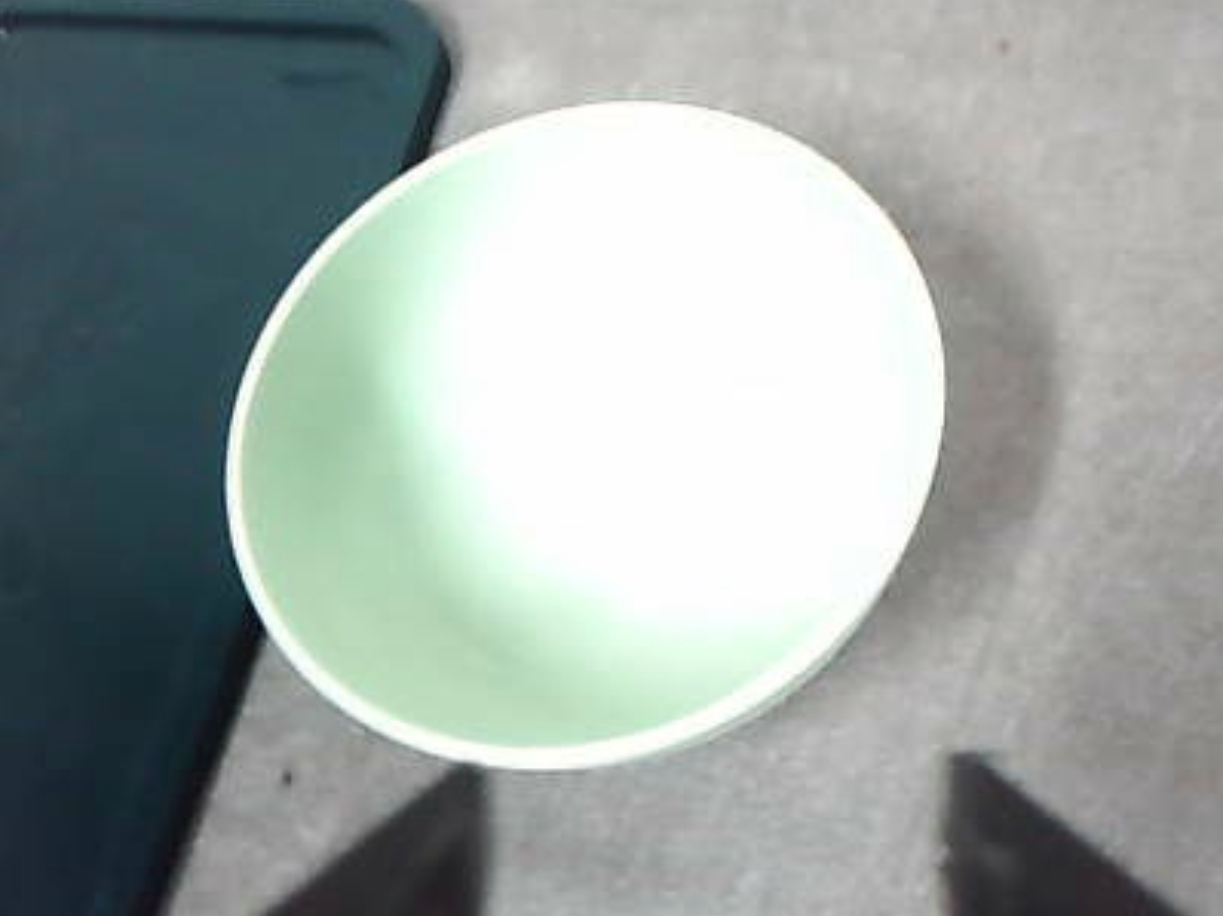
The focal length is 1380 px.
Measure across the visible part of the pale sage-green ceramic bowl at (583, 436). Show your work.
Real size ~ 13.4 cm
Opposite edges: (236, 554), (934, 321)
Size in the image = sqrt((934 - 236)**2 + (554 - 321)**2) = 736 px
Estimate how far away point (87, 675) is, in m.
0.31
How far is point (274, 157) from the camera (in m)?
0.36
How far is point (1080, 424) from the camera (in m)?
0.29
